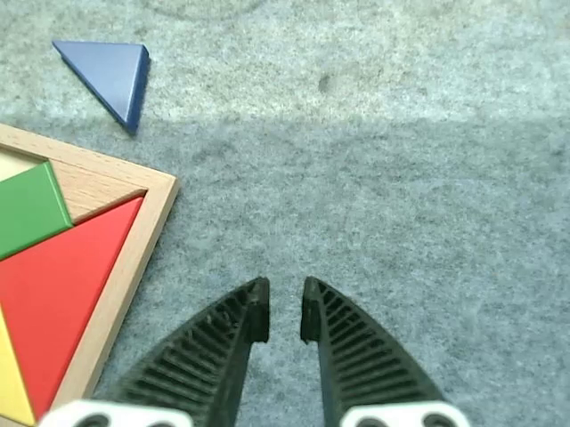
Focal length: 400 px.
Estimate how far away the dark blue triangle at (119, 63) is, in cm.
19.7
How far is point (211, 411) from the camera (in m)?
0.07
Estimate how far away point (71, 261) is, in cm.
16.6
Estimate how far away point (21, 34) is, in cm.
21.5
